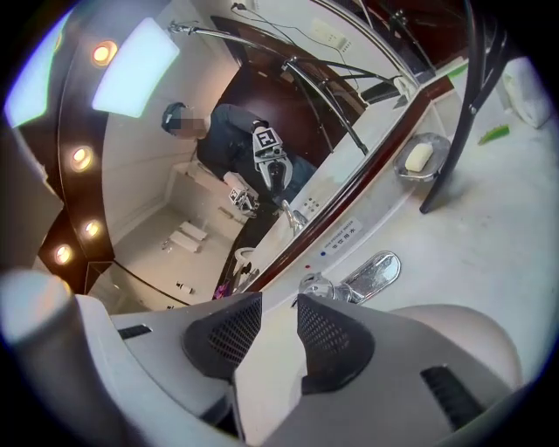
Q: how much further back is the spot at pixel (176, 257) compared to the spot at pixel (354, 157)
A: 723 millimetres
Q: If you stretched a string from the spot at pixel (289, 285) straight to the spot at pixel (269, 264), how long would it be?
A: 95 millimetres
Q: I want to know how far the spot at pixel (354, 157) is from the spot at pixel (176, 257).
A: 1727 millimetres
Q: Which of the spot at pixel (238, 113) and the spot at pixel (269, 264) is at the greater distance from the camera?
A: the spot at pixel (238, 113)
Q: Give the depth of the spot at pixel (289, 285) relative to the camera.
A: 351 millimetres
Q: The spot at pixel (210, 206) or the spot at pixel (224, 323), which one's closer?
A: the spot at pixel (224, 323)
